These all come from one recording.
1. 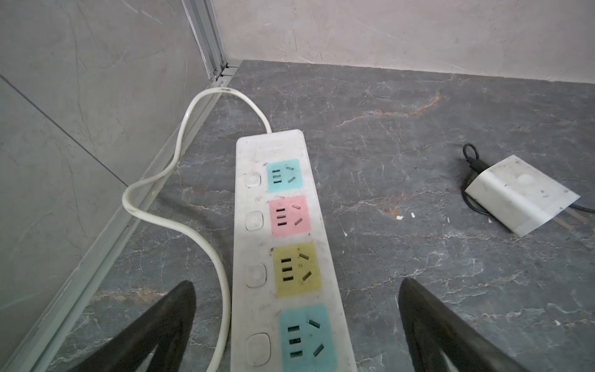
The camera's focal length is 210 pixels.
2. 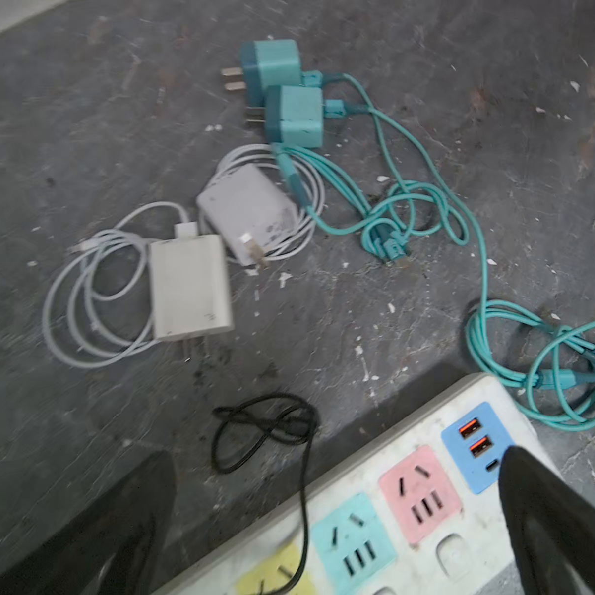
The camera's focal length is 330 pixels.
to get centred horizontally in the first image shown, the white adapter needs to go left.
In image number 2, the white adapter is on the left.
